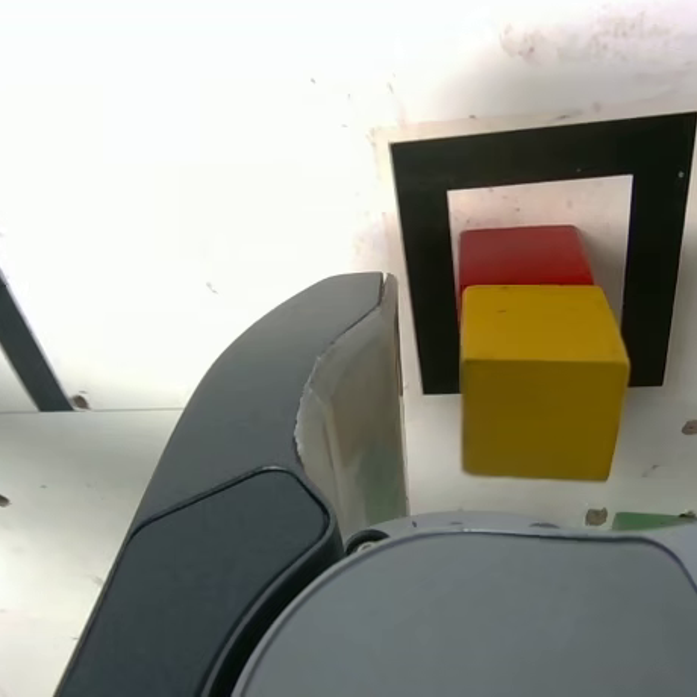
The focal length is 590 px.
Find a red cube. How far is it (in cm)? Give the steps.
Position in the image: (506, 256)
Opposite edges: (459, 266), (584, 250)
Size in pixels = sqrt((584 - 459)**2 + (266 - 250)**2) = 126 px
True size ~ 4.0 cm
Distance = focal length * true size / size in pixels = 590 * 4.0 / 126 = 18.7 cm
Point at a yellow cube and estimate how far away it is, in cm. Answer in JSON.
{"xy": [543, 352], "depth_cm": 14.4}
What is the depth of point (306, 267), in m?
0.227
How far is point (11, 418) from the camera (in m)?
0.291
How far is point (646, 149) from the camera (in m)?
0.190
